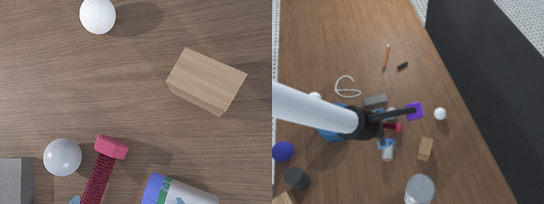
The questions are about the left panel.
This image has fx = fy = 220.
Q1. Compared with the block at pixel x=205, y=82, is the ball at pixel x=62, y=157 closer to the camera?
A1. No.

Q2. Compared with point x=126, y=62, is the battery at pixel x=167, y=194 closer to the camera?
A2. Yes.

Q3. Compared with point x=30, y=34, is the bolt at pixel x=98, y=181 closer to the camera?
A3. Yes.

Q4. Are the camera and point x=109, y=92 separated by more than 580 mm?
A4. No.

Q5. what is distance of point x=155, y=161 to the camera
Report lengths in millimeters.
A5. 226 mm.

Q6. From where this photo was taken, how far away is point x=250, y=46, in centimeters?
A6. 22.1 cm.

